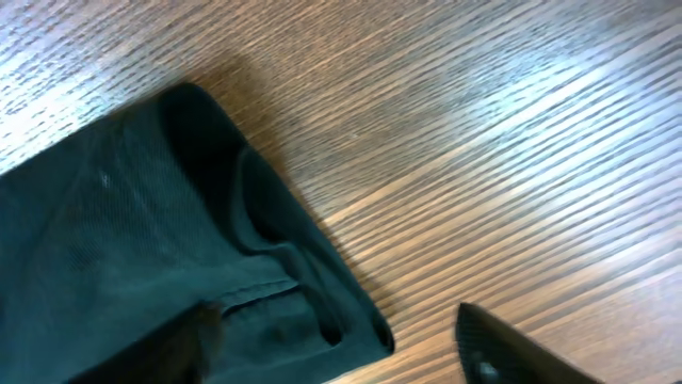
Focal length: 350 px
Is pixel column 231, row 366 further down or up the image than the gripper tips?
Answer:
Down.
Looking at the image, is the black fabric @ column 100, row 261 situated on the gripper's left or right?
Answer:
Left.
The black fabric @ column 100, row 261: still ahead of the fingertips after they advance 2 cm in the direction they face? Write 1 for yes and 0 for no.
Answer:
1
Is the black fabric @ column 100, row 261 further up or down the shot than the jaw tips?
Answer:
Up.
